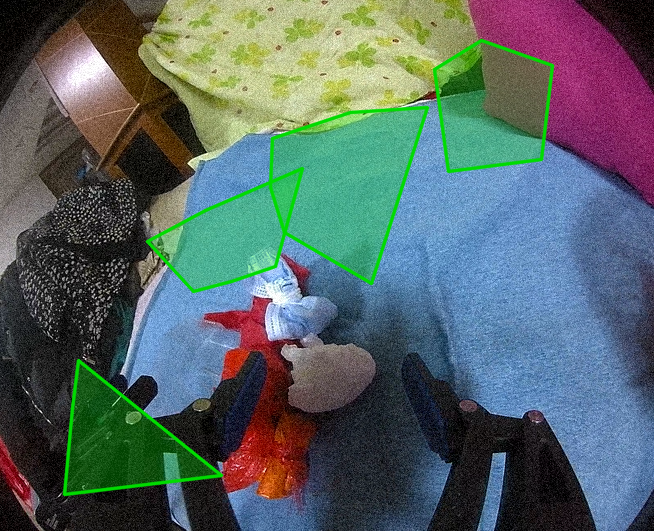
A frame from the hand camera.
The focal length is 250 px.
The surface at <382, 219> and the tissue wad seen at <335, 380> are 0.174 metres apart.
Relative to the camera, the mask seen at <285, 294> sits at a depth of 0.189 metres.
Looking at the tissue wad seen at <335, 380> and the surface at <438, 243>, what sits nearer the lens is the tissue wad seen at <335, 380>.
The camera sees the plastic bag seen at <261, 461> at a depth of 0.126 metres.
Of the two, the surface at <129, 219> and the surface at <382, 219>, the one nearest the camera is the surface at <382, 219>.
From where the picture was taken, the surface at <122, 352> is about 0.399 metres away.
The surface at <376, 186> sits 0.288 metres from the camera.
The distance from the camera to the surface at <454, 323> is 0.158 metres.
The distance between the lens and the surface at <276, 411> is 0.142 metres.
